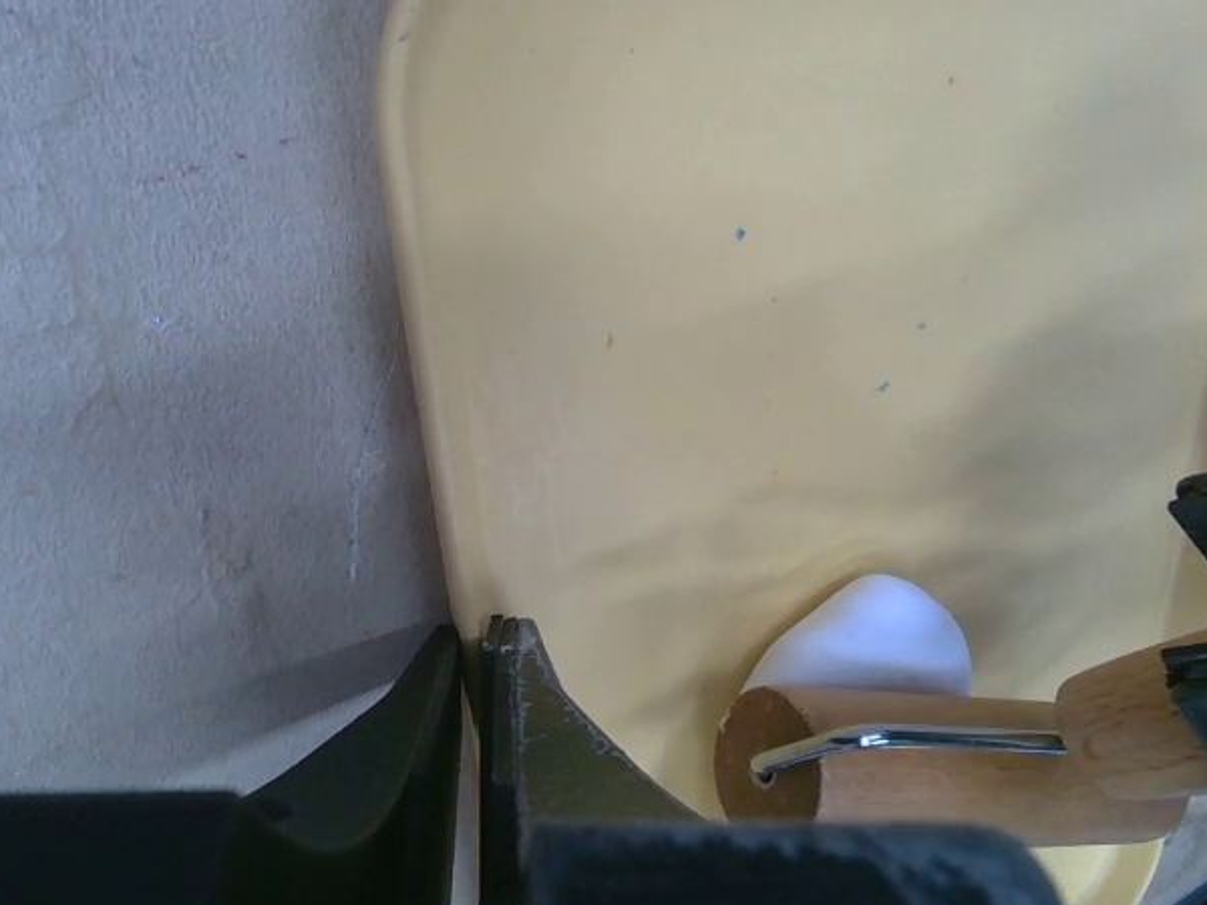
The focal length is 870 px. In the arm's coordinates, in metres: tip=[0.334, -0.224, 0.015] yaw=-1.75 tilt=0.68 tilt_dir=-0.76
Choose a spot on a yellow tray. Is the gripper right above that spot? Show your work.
Yellow tray: at (849, 260)
Going straight down, the gripper lands at: (478, 621)
Error right in the image ~ 0.073 m
Error up in the image ~ 0.062 m
Image right, in the arm's axes = (cos(yaw), sin(yaw)) = (cos(-1.75), sin(-1.75)) = (-0.178, -0.984)
Image up, in the arm's axes = (-sin(yaw), cos(yaw)) = (0.984, -0.178)
Move = error right * image right + error up * image up = 0.073 * (-0.178, -0.984) + 0.062 * (0.984, -0.178) = (0.048, -0.083) m
New position = tip + move = (0.334, -0.224) + (0.048, -0.083) = (0.382, -0.307) m
Distance to move = sqrt(0.048**2 + (-0.083)**2) = 0.096 m
Lined up (within 0.02 m)? 0.096 >= 0.02, so no
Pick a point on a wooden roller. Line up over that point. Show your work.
Wooden roller: at (1020, 793)
Going straight down, the gripper lands at: (478, 621)
Error right in the image ~ 0.083 m
Error up in the image ~ -0.028 m
Image right, in the arm's axes = (cos(yaw), sin(yaw)) = (cos(-1.75), sin(-1.75)) = (-0.178, -0.984)
Image up, in the arm's axes = (-sin(yaw), cos(yaw)) = (0.984, -0.178)
Move = error right * image right + error up * image up = 0.083 * (-0.178, -0.984) + (-0.028) * (0.984, -0.178) = (-0.042, -0.077) m
New position = tip + move = (0.334, -0.224) + (-0.042, -0.077) = (0.292, -0.301) m
Distance to move = sqrt((-0.042)**2 + (-0.077)**2) = 0.088 m
Lined up before moving (within 0.02 m)? 0.088 >= 0.02, so no
